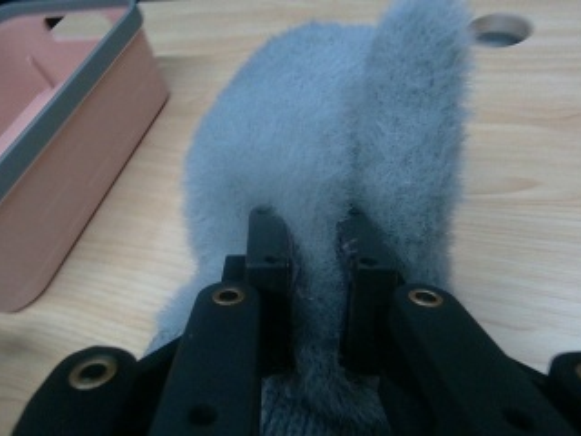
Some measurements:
Prompt: I'd like the distance from the camera to the held mitten at pixel <334, 118>. Use cm.
Response: About 11.1 cm

Prompt: Estimate how far from the lens pixel <344, 128> is. Use cm.
Response: About 10.8 cm

Prompt: how far between pixel <344, 128> and the held mitten at pixel <334, 118>
Use cm.
Response: About 0.5 cm

Prompt: Which is nearer to the camera, would you say: pixel <39, 198> or pixel <351, 335>?
Response: Pixel <351, 335>

Prompt: Is the distance from the camera to pixel <431, 113> greater than the distance to pixel <39, 20>? (yes/no)
Response: No

